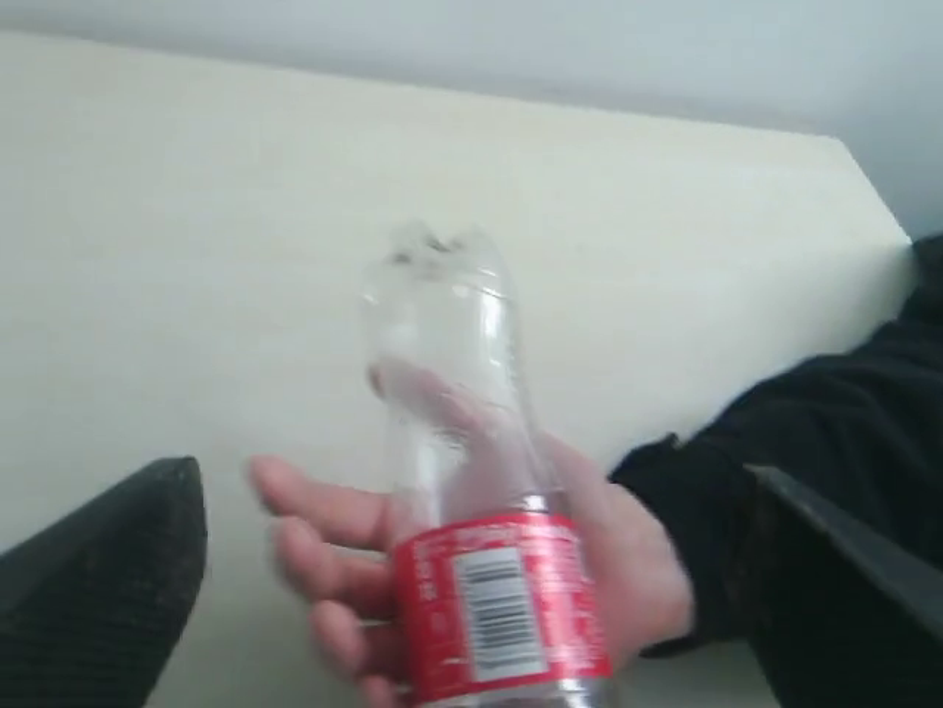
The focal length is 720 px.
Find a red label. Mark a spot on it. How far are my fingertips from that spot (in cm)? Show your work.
Where the fingertips would meet: at (478, 514), depth ≈ 12.0 cm
Red label: at (495, 598), depth ≈ 19.5 cm
Ahead = object depth - fingertip depth = 19.5 - 12.0 = 7.5 cm
Right of the fingertips ≈ 0.6 cm
Down from the fingertips ≈ 4.2 cm
Straight-line distance = √(ahead² + right² + down²) = √(7.5² + 0.6² + 4.2²) = 8.6 cm
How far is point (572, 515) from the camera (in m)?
0.25
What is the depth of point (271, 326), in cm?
38.8
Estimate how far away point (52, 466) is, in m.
0.32
